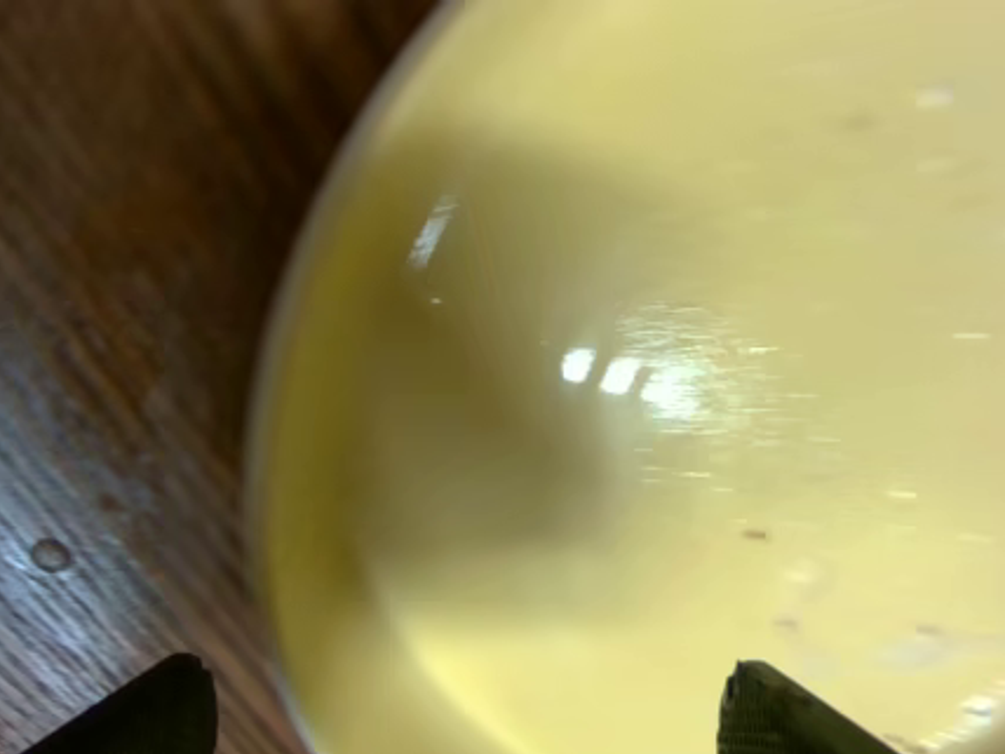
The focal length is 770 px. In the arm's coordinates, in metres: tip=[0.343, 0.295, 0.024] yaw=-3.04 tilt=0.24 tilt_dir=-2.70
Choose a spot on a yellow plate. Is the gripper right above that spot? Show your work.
Yellow plate: at (738, 384)
Where the gripper would land: (422, 569)
Gap right in the picture ≈ 0.051 m
Gap up in the picture ≈ 0.028 m
Picture right, in the arm's axes = (cos(yaw), sin(yaw)) = (cos(-3.04), sin(-3.04)) = (-0.995, -0.101)
Picture up, in the arm's axes = (-sin(yaw), cos(yaw)) = (0.101, -0.995)
Move = gap right × picture right + gap up × picture up = 0.051 × (-0.995, -0.101) + 0.028 × (0.101, -0.995) = (-0.048, -0.033) m
New position = tip + move = (0.343, 0.295) + (-0.048, -0.033) = (0.295, 0.262) m
Distance to move = √((-0.048)² + (-0.033)²) = 0.058 m
Lined up (within 0.02 m)? 0.058 ≥ 0.02, so no
